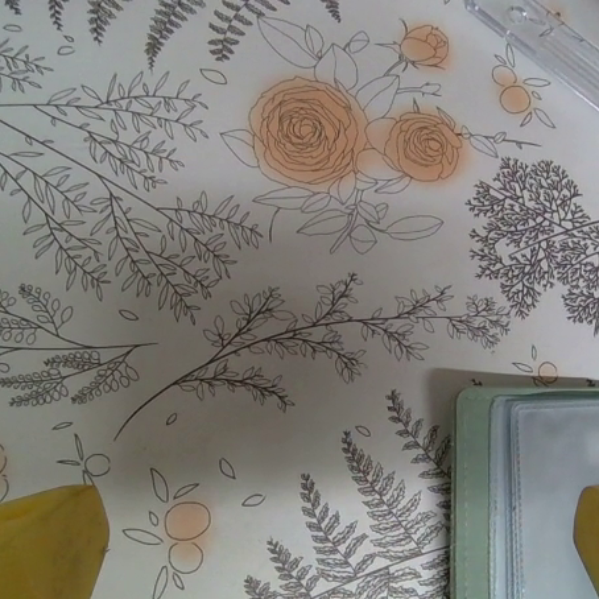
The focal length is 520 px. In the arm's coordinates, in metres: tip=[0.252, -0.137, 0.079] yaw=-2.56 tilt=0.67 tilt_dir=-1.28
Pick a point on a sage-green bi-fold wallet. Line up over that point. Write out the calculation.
Sage-green bi-fold wallet: pixel (528, 445)
Spot straight below the gripper: (312, 469)
Offset right in the image ≈ 0.066 m
Offset up in the image ≈ 0.006 m
Image right, in the arm's axes = (cos(yaw), sin(yaw)) = (cos(-2.56), sin(-2.56)) = (-0.836, -0.549)
Image up, in the arm's axes = (-sin(yaw), cos(yaw)) = (0.549, -0.836)
Move = offset right · image right + offset up · image up = 0.066 · (-0.836, -0.549) + 0.006 · (0.549, -0.836) = (-0.052, -0.041) m
New position = tip + move = (0.252, -0.137) + (-0.052, -0.041) = (0.200, -0.178) m
Distance to move = √((-0.052)² + (-0.041)²) = 0.066 m
Lined up to begin with (within 0.02 m)? 0.066 ≥ 0.02, so no
